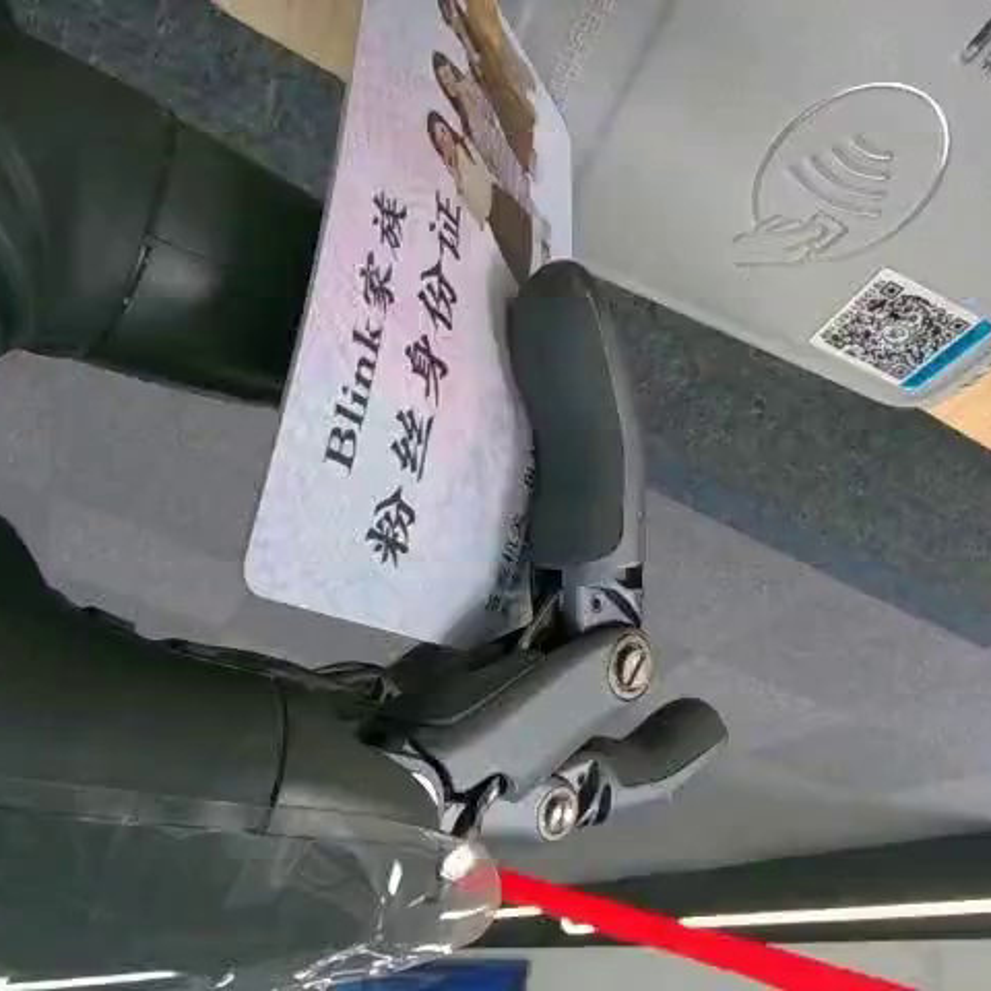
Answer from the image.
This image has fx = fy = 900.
- Tell me if the sensor is wider than 5 cm.
Options: No | Yes
- No
- The sensor is how far from the camera?
Options: 14.0 cm | 8.5 cm | 23.2 cm
- 14.0 cm
